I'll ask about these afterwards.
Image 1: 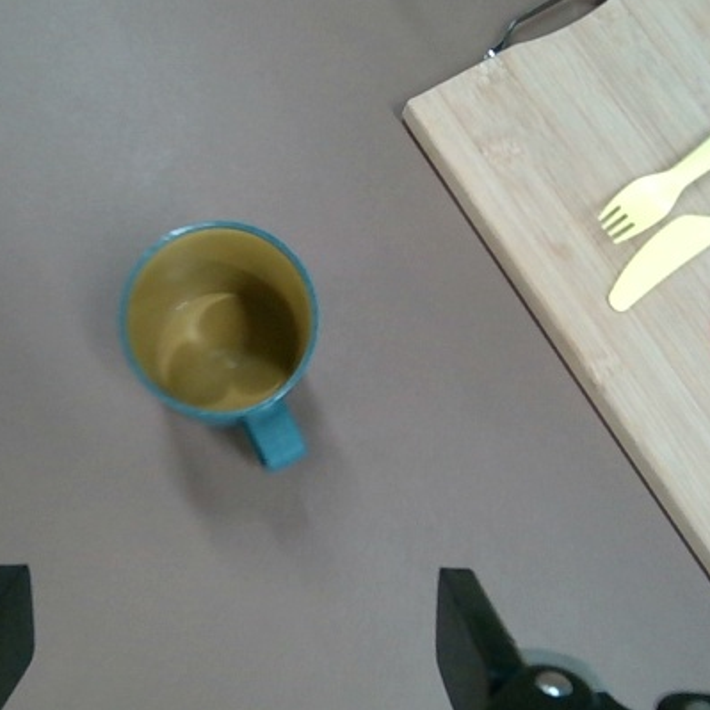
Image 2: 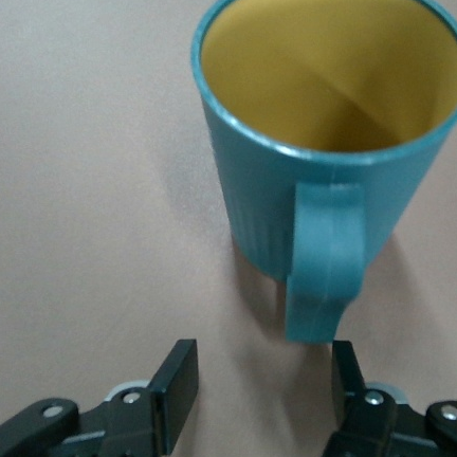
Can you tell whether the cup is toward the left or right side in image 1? left
